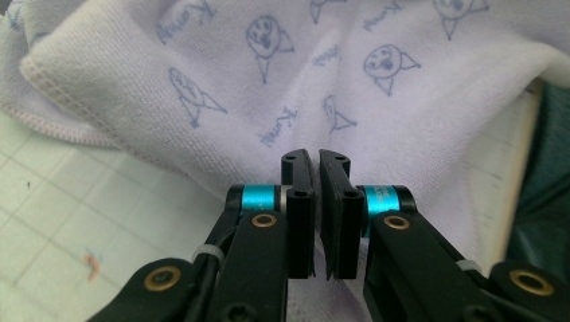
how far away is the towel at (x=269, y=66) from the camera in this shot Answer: approx. 14.8 centimeters
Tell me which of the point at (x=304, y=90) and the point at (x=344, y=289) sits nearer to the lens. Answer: the point at (x=344, y=289)
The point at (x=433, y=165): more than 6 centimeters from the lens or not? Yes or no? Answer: yes
